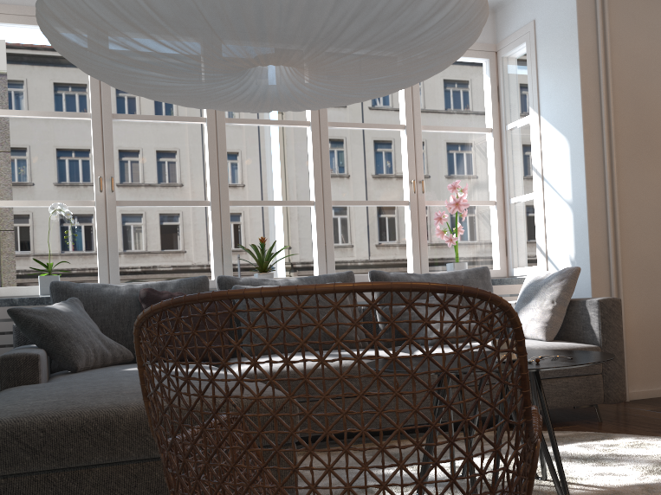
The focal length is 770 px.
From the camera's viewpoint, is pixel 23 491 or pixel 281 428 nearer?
pixel 23 491

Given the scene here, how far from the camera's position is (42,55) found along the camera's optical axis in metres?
59.1

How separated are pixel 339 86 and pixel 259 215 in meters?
56.1

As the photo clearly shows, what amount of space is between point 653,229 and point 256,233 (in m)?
54.1

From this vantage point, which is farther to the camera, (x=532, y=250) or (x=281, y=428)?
(x=532, y=250)

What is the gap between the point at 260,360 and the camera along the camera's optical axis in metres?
3.69

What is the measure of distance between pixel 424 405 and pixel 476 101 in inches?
2092

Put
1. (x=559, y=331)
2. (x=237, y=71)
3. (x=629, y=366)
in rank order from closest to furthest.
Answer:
(x=237, y=71) < (x=559, y=331) < (x=629, y=366)

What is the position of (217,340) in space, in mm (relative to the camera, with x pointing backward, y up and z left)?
(-3945, -480, 578)

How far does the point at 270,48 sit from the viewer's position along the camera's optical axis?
7.58ft

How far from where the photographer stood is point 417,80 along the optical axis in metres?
2.86

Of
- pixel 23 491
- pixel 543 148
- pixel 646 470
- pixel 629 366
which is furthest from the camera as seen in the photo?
pixel 543 148

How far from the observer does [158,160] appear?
59.2 metres

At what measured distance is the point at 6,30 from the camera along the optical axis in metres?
29.8

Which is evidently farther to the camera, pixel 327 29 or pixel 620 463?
pixel 620 463

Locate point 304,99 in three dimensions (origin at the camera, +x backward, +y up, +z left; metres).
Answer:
(-2.87, 0.55, 0.09)

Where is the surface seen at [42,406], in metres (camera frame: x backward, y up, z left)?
(-2.30, -0.48, 0.86)

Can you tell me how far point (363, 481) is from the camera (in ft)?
9.32

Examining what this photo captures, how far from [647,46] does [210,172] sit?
290 centimetres

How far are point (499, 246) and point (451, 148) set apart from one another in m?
50.2

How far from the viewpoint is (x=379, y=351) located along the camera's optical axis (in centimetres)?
387

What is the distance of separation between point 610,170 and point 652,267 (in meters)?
0.68

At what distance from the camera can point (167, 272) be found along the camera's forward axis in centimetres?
5860
